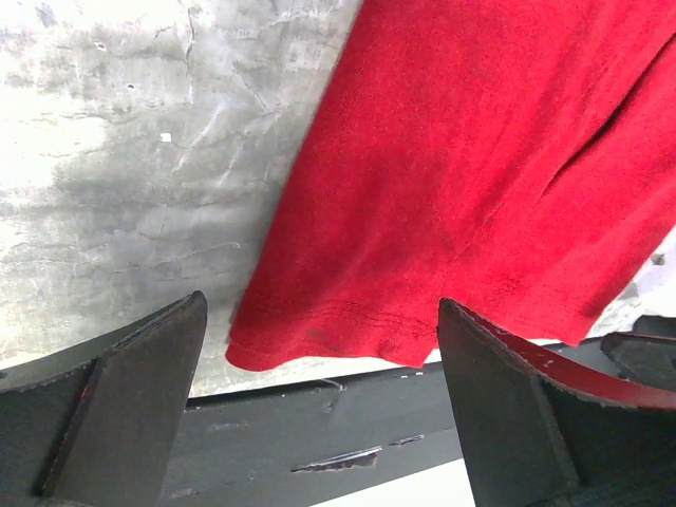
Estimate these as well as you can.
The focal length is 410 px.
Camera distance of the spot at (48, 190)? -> 11.3 cm.
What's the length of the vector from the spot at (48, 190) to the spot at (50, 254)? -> 2.1 cm or so.
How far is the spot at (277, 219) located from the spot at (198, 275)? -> Roughly 3.5 cm.
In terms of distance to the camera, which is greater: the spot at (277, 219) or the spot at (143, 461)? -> The spot at (277, 219) lies farther out.
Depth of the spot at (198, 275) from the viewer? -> 14.8 cm or so.
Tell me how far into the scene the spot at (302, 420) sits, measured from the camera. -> 22.1 cm or so.
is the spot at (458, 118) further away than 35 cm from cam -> no
